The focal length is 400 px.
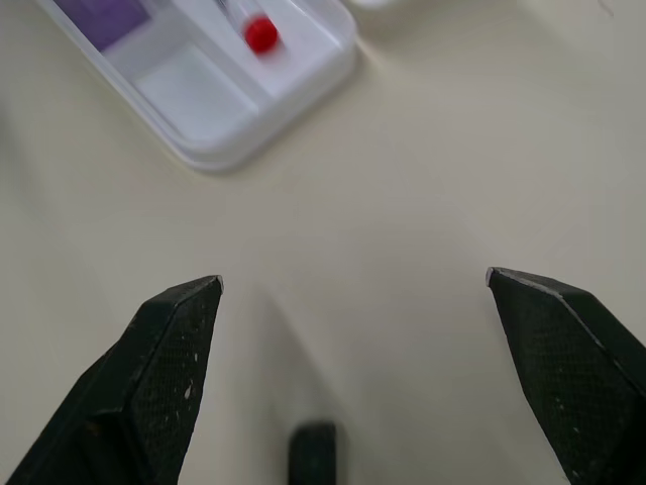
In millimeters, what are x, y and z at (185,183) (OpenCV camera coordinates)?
(-55, -25, 166)

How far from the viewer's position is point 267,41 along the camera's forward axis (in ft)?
0.568

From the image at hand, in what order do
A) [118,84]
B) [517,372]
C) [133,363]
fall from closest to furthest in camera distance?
[133,363], [517,372], [118,84]

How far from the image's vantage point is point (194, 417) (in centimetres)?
8.2

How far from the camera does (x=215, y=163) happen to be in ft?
0.547

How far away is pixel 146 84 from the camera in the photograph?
0.580 ft

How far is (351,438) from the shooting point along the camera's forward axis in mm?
127

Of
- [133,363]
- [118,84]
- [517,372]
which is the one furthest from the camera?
[118,84]

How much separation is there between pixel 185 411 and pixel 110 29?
0.171m

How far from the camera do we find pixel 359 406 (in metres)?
0.132

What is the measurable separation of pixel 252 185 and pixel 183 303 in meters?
0.095

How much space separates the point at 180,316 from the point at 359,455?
3.26 inches

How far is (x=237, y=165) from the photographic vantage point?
0.549ft

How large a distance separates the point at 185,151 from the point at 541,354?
0.145 meters

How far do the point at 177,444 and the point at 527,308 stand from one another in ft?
0.244

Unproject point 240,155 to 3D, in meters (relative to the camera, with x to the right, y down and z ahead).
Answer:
(-0.032, -0.037, 0.168)

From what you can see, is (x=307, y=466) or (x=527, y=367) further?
(x=307, y=466)

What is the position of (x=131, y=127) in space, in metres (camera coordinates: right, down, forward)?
(-0.081, -0.051, 0.174)

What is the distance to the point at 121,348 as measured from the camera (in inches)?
2.53

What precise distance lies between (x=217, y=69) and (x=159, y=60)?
0.090 ft

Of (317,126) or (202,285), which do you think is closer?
(202,285)

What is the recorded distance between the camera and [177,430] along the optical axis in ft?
0.235

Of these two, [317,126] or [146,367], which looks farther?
[317,126]
